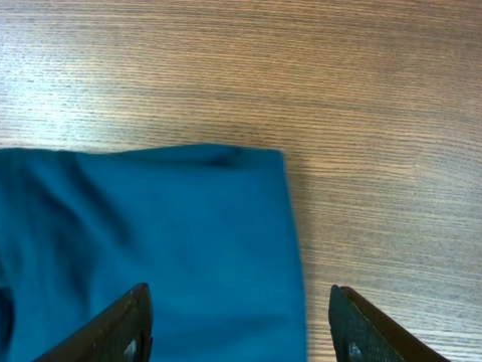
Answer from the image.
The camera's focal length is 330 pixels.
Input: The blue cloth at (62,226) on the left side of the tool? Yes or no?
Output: Yes
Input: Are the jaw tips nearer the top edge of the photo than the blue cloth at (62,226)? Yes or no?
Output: No
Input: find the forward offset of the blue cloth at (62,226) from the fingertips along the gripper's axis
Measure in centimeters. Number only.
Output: 13.5
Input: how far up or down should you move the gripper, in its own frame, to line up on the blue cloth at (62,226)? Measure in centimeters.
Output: 6.3 down
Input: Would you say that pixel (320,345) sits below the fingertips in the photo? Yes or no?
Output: Yes
